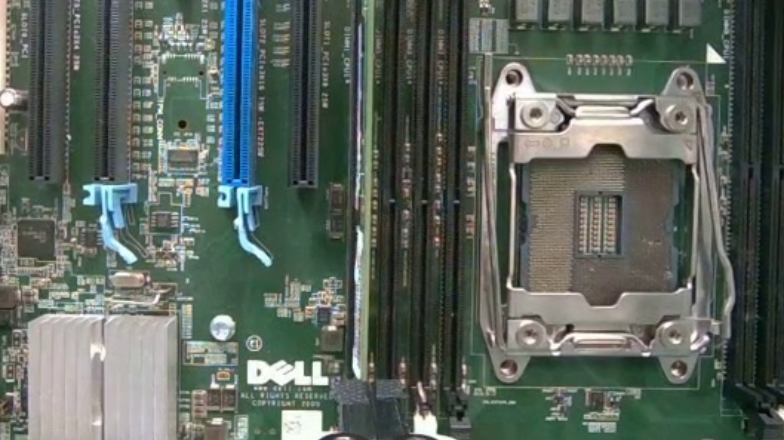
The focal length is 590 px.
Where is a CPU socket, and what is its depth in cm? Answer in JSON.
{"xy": [596, 217], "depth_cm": 18.7}
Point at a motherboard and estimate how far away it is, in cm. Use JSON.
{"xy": [297, 114], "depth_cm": 18.5}
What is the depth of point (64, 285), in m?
0.189
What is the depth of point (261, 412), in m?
0.190
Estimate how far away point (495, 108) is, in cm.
18.7
